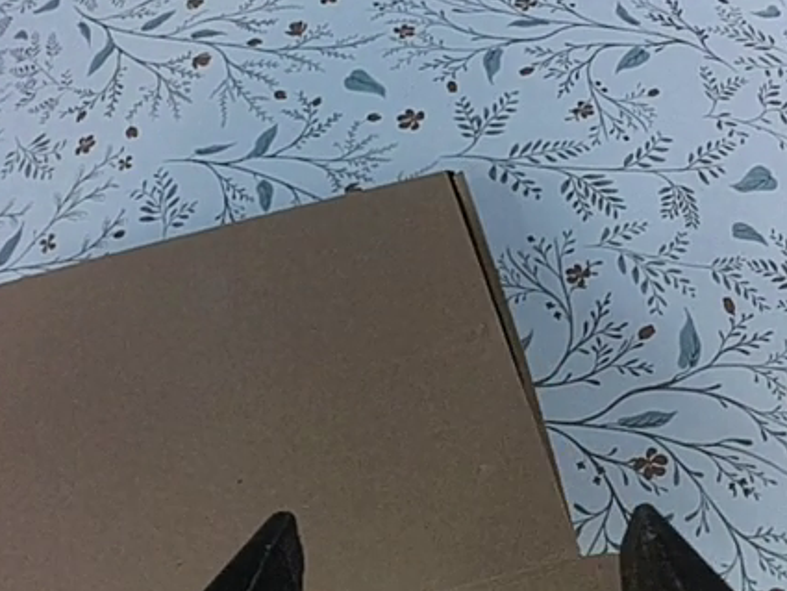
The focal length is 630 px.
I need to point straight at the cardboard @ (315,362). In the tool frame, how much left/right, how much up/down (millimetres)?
left: 52 millimetres and down: 59 millimetres
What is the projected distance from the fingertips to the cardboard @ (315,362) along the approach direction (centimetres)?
roughly 12.3 centimetres
